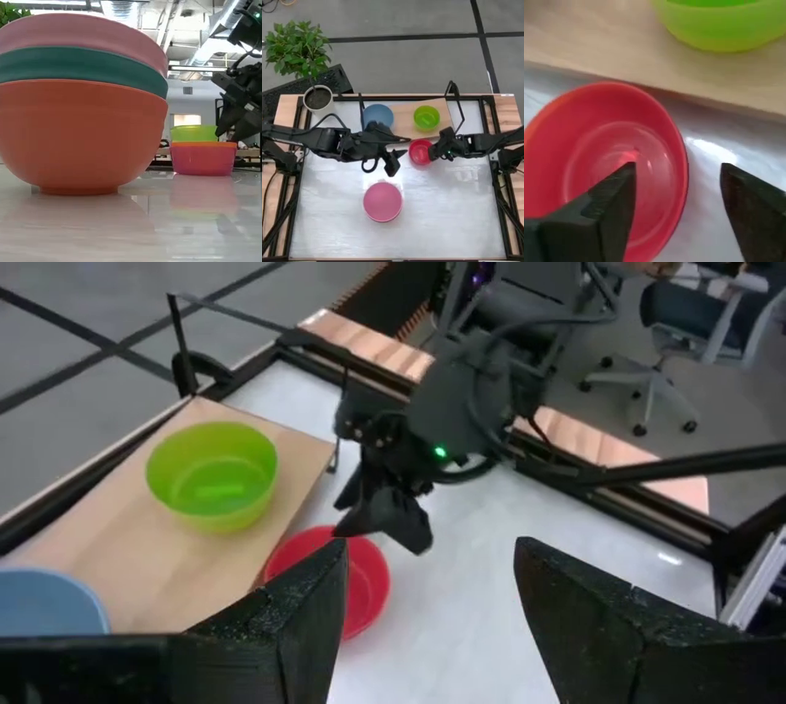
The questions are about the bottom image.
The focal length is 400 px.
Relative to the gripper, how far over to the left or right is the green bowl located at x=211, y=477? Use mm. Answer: 209 millimeters to the left
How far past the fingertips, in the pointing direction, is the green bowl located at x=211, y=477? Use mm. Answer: 305 millimeters
